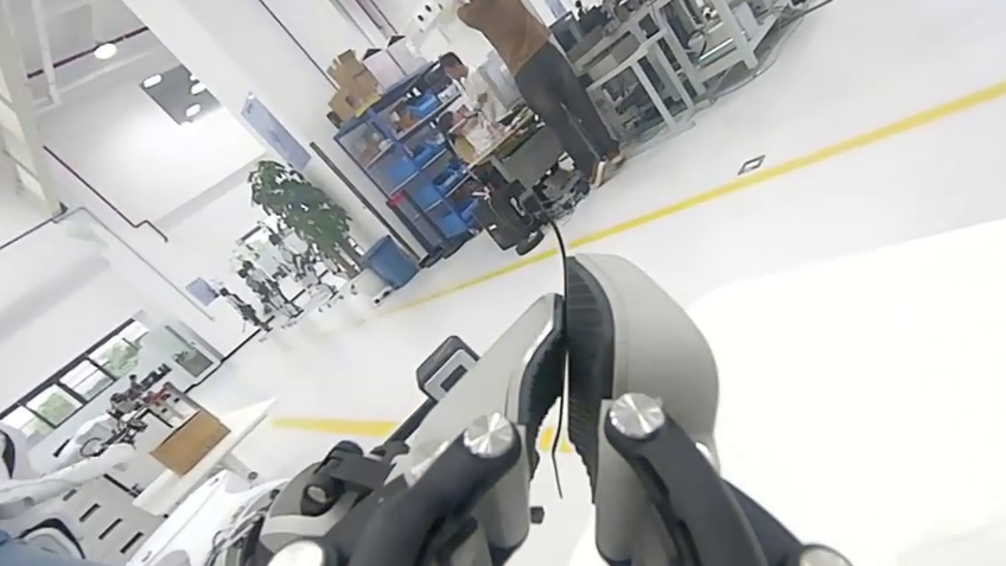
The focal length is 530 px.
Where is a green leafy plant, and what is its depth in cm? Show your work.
Location: (281, 192)
Edge pixels: (254, 168), (362, 261)
Size in the image = √((362 - 254)² + (261 - 168)²) = 143 px
True size ≈ 142.4 cm
Distance = focal length × true size / size in the image = 530 × 142.4 / 143 = 527.8 cm
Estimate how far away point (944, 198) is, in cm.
154.4
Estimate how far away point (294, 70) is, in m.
4.649
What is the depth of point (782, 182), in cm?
225.1
